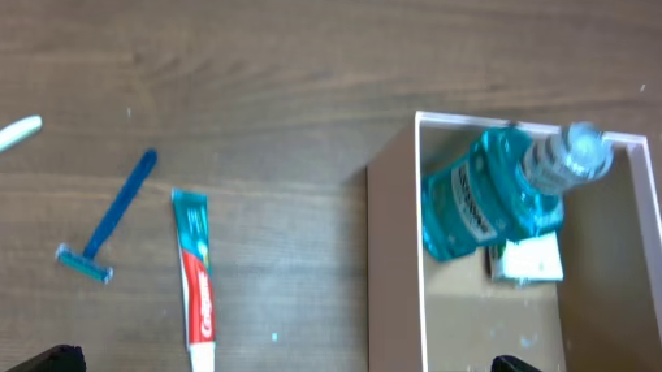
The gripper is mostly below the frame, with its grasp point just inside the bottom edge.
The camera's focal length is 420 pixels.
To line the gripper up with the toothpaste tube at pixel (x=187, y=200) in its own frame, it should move 78 mm to the left and 65 mm down.
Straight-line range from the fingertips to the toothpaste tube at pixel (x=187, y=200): 267 mm.
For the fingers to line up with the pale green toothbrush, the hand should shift 216 mm to the left.
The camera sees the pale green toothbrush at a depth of 352 mm.
